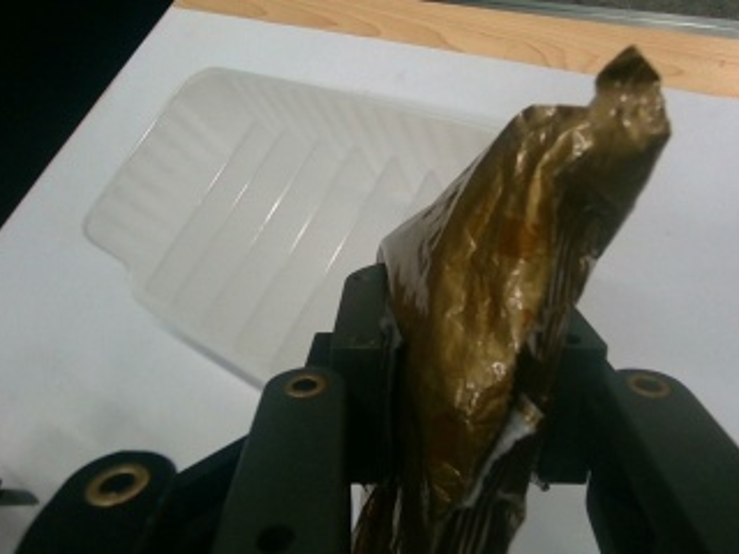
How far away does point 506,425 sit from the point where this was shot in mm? 66
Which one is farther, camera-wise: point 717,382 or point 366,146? point 366,146
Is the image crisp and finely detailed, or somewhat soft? The image is somewhat soft, with fine details looking a little blurred.
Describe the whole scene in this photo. A dark gripper is holding a crinkled, shiny wrapper in front of the camera. Behind it, a translucent ridged plastic tray rests on a white surface, with a strip of wood grain along the top edge.
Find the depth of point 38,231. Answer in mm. 460
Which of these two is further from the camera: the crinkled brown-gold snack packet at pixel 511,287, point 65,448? point 65,448
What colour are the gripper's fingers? The gripper's fingers are black or very dark grey.
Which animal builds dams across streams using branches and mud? The beaver builds dams from branches and mud.
